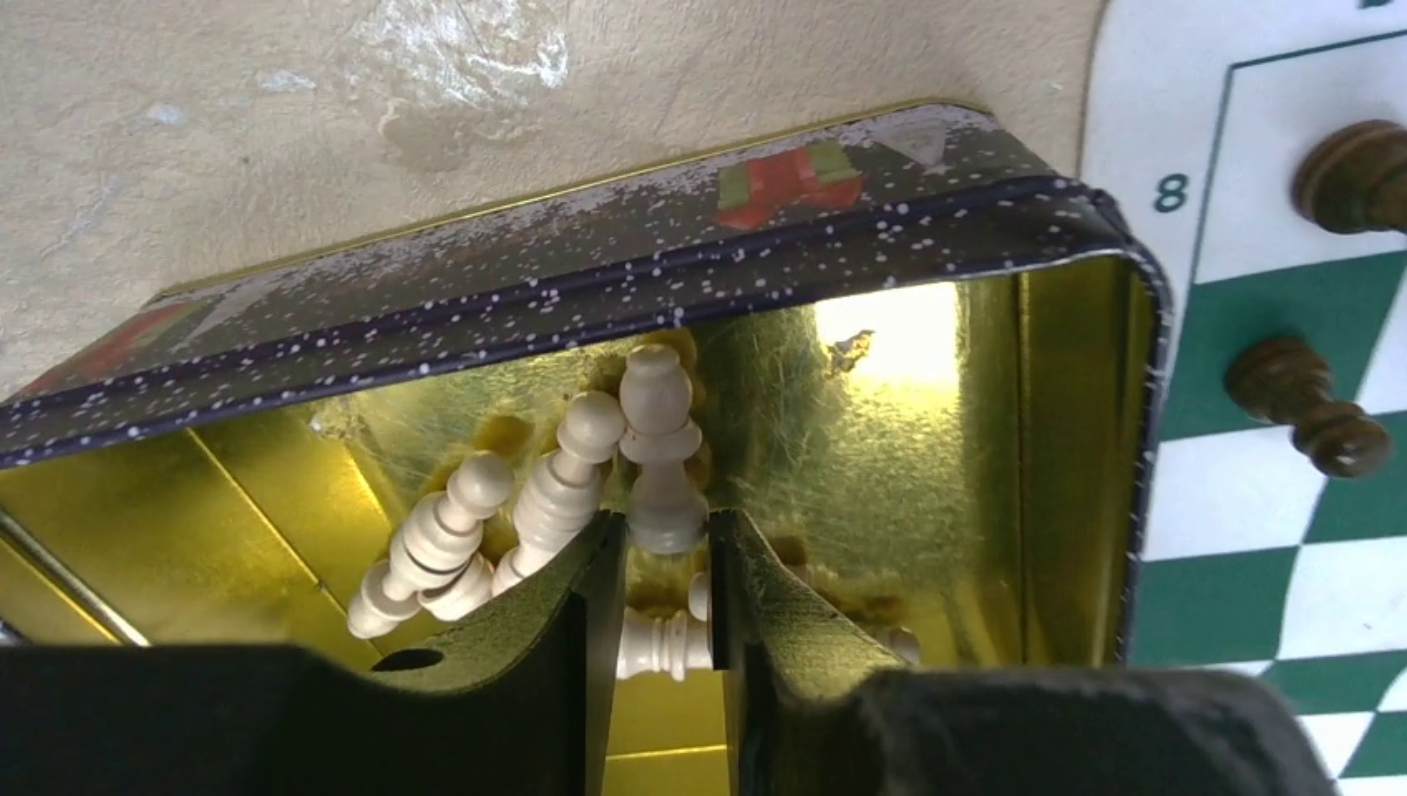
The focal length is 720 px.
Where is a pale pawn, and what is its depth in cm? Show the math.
Location: (666, 509)
Endpoints: (621, 452), (699, 447)
Size in the image = sqrt((699 - 621)^2 + (452 - 447)^2) = 78 px
Real size ≈ 1.5 cm
Distance from the camera = focal length * real size / size in the image = 720 * 1.5 / 78 = 13.8 cm
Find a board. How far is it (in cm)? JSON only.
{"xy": [1228, 82], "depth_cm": 10.8}
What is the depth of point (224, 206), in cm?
12.7
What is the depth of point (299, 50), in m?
0.112
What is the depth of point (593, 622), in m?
0.095
